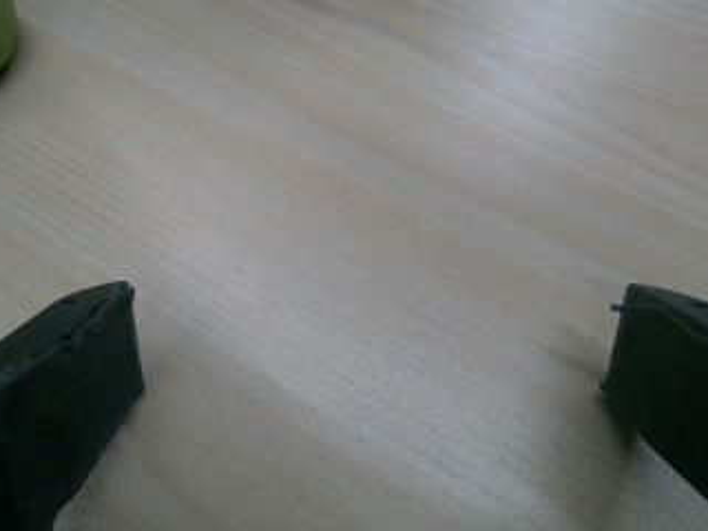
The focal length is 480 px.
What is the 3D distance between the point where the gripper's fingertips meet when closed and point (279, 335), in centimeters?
2.3

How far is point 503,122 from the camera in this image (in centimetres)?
13.2

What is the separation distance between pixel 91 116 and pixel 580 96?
13.5 cm

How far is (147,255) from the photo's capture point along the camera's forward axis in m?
0.11

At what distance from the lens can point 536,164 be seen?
0.414 feet

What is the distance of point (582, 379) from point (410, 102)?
82 mm

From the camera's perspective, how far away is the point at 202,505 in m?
0.09

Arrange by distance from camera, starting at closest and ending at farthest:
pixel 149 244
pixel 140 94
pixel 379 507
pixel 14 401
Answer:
pixel 14 401 → pixel 379 507 → pixel 149 244 → pixel 140 94

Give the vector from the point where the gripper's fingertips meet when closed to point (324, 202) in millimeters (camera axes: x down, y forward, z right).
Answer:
(-22, 5, -10)

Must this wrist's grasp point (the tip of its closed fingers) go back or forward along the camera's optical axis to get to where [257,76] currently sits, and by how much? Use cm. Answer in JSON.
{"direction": "forward", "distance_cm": 2.3}

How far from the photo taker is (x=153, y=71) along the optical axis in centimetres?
13.4

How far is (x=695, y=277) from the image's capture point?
4.49 inches

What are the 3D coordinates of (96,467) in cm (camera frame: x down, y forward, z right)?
(3.8, 8.7, -4.8)

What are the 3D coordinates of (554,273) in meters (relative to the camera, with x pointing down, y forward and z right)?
(0.002, 0.112, 0.045)

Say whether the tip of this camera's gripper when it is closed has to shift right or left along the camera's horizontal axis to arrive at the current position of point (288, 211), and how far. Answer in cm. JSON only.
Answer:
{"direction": "left", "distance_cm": 1.8}

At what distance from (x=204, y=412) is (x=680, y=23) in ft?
0.59

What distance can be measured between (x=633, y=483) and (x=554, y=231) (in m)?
0.06

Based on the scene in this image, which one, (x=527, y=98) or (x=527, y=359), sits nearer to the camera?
(x=527, y=359)

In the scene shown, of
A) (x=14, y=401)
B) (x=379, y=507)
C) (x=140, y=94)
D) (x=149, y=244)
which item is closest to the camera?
(x=14, y=401)

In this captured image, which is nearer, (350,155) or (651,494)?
(651,494)

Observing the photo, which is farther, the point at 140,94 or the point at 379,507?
the point at 140,94

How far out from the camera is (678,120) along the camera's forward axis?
0.446 ft

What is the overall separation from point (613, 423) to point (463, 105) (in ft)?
0.28

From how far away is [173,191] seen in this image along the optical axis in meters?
0.12

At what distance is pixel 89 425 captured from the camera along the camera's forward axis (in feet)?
0.22

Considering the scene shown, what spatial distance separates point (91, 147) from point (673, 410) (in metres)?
0.14

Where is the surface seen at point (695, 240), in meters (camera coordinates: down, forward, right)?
(-0.006, 0.119, 0.081)
